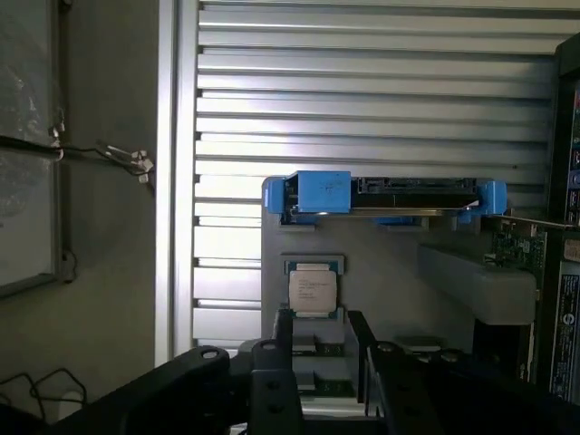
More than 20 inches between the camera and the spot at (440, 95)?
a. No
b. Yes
a
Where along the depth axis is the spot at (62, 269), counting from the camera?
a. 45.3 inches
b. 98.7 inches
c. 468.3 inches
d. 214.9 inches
a
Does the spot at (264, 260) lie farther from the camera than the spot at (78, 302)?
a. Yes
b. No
b
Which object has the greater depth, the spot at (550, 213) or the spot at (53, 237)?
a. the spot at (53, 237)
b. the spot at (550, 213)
a
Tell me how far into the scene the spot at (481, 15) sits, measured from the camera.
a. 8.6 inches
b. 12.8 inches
b
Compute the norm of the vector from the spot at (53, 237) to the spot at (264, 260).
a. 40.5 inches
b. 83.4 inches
a
